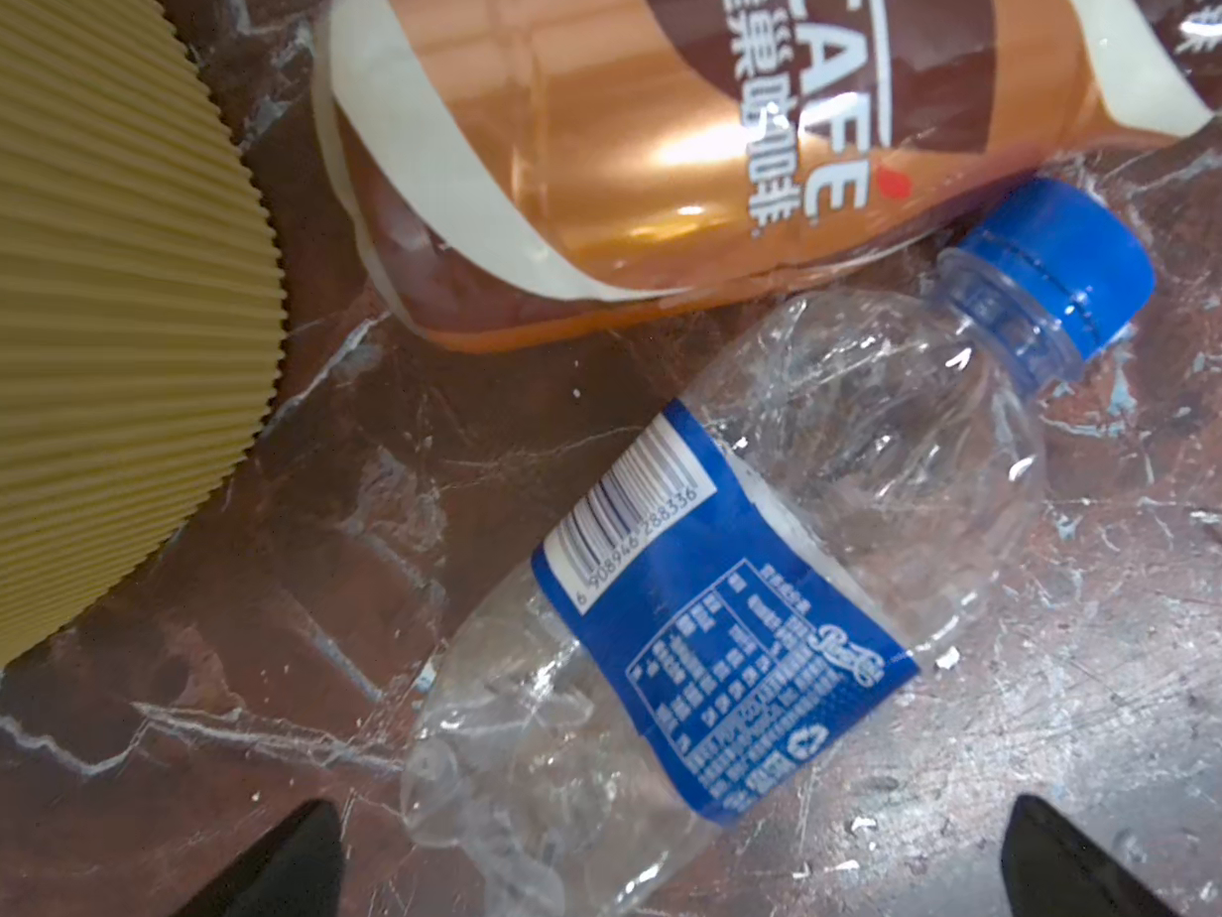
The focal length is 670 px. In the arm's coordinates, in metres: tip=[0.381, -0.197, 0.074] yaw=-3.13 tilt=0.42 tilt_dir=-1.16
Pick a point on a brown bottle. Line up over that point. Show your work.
Brown bottle: at (658, 107)
Where the gripper would land: (679, 790)
Error right in the image ≈ 0.000 m
Error up in the image ≈ 0.094 m
Image right, in the arm's axes = (cos(yaw), sin(yaw)) = (cos(-3.13), sin(-3.13)) = (-1.000, -0.012)
Image up, in the arm's axes = (-sin(yaw), cos(yaw)) = (0.012, -1.000)
Move = error right × image right + error up × image up = 0.000 × (-1.000, -0.012) + 0.094 × (0.012, -1.000) = (0.001, -0.094) m
New position = tip + move = (0.381, -0.197) + (0.001, -0.094) = (0.382, -0.291) m
Distance to move = √(0.001² + (-0.094)²) = 0.094 m
Lined up already (within 0.02 m)? 0.094 ≥ 0.02, so no
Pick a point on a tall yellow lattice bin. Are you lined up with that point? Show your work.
Tall yellow lattice bin: at (3, 302)
Where the gripper would land: (679, 790)
Error right in the image ≈ -0.099 m
Error up in the image ≈ 0.072 m
Image right, in the arm's axes = (cos(yaw), sin(yaw)) = (cos(-3.13), sin(-3.13)) = (-1.000, -0.012)
Image up, in the arm's axes = (-sin(yaw), cos(yaw)) = (0.012, -1.000)
Move = error right × image right + error up × image up = -0.099 × (-1.000, -0.012) + 0.072 × (0.012, -1.000) = (0.100, -0.071) m
New position = tip + move = (0.381, -0.197) + (0.100, -0.071) = (0.481, -0.268) m
Distance to move = √(0.100² + (-0.071)²) = 0.123 m
Lined up (within 0.02 m)? 0.123 ≥ 0.02, so no
